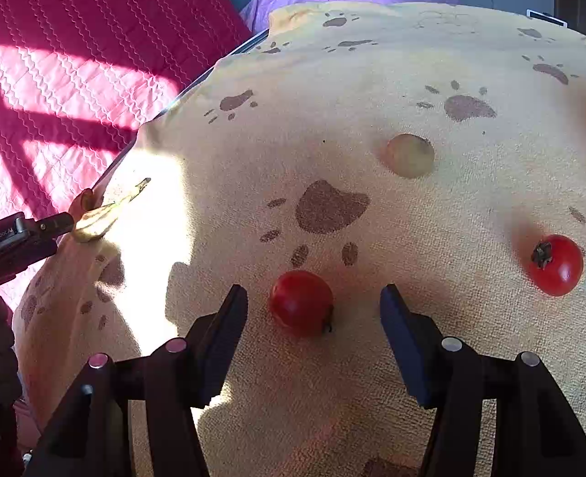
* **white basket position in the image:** Not visible
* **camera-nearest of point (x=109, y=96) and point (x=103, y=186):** Point (x=103, y=186)
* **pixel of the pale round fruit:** (x=409, y=155)
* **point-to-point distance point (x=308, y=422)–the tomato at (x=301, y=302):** 54 mm
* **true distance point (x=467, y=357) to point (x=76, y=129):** 954 mm
